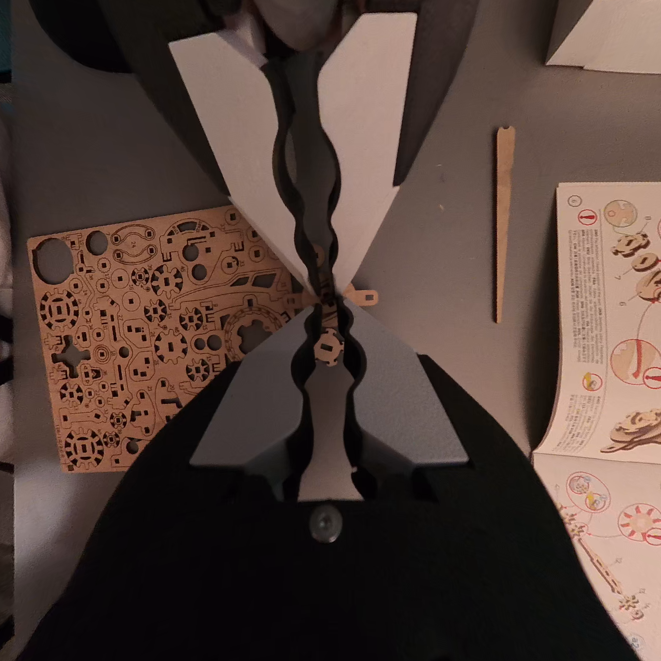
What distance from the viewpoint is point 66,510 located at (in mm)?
201

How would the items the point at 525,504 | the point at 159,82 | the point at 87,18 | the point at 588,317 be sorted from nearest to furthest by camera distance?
the point at 525,504 → the point at 159,82 → the point at 588,317 → the point at 87,18

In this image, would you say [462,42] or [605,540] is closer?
[462,42]

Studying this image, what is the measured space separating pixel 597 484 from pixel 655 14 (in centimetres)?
22.1

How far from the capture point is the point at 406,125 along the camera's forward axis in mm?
83

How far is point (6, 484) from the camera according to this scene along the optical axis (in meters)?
0.338

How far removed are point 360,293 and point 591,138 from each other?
145mm

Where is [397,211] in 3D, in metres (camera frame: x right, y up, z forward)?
(0.039, 0.069, 0.161)

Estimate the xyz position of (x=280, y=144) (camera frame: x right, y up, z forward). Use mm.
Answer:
(-17, 64, 96)

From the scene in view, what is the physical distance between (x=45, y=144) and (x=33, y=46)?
0.203 ft

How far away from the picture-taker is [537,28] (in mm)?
145

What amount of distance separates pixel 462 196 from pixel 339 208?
0.093m

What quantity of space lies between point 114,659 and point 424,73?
0.130 m

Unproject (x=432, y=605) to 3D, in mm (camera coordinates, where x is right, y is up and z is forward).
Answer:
(15, -41, 41)

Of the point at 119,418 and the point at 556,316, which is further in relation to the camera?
the point at 119,418

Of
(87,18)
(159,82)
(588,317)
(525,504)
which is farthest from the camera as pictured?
(87,18)

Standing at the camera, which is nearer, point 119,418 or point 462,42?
point 462,42

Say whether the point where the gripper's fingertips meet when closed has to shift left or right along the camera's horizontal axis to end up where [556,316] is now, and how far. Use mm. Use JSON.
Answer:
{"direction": "right", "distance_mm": 127}

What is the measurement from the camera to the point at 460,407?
78 millimetres

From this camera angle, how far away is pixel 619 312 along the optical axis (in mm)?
138

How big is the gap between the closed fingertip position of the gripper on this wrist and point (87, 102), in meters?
0.207

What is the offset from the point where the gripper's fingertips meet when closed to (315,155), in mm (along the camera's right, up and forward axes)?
(-7, 90, 11)

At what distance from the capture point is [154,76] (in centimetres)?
7.8

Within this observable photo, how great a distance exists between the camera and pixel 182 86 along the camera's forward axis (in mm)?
79

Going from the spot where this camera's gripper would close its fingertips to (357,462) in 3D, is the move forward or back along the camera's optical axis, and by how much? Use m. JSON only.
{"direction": "back", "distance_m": 0.077}

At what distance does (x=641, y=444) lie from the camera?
0.142 meters

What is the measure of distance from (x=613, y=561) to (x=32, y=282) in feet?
1.322
